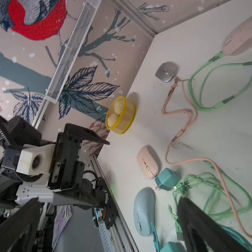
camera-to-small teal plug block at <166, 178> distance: 34.1 cm.
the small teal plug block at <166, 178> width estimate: 5.3 cm.
